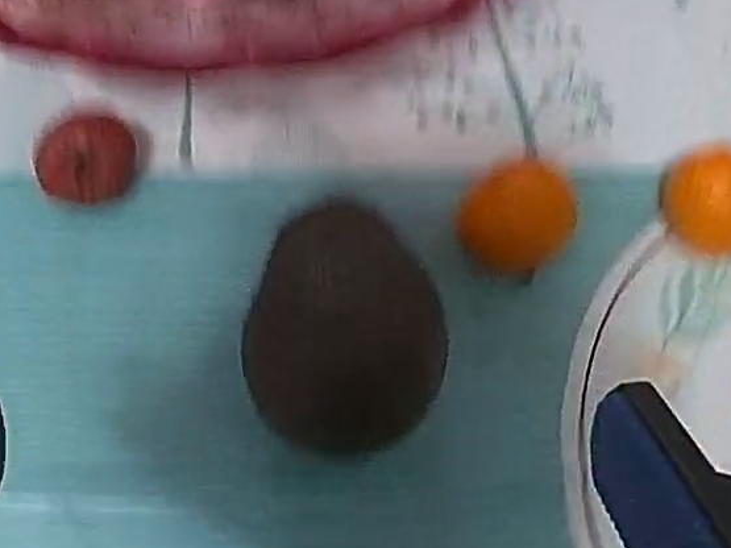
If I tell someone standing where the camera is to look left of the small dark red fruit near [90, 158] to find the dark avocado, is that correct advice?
no
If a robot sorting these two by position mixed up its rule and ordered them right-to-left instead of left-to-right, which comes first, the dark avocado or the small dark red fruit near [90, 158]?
the dark avocado
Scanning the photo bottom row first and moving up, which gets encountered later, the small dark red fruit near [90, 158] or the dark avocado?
the small dark red fruit
